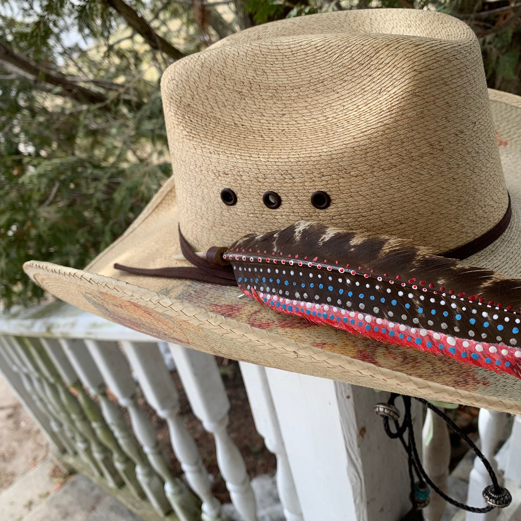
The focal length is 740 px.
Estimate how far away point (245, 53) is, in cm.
41.5
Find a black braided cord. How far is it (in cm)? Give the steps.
Position in the image: (415, 456)
Edges: (387, 403), (493, 508)
Apparent size = sqrt((493 - 387)^2 + (508 - 403)^2) = 149 px
Actual size ≈ 9.4 cm
Depth = focal length * actual size / apparent size = 740 * 9.4 / 149 = 46.7 cm
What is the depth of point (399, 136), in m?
0.374
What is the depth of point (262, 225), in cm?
40.4
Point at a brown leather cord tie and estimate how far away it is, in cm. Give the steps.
Position in the image: (228, 278)
Edges: (113, 266), (507, 226)
Apparent size = sqrt((507 - 113)^2 + (266 - 226)^2) = 396 px
Actual size ≈ 22.5 cm
Depth = focal length * actual size / apparent size = 740 * 22.5 / 396 = 42.0 cm
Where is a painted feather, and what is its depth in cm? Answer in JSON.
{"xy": [422, 298], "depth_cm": 35.0}
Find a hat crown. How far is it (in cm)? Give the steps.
Position in the image: (336, 130)
Edges: (167, 130), (492, 130)
Apparent size = 492 - 167 = 325 px
Actual size ≈ 17.4 cm
Depth = focal length * actual size / apparent size = 740 * 17.4 / 325 = 39.6 cm
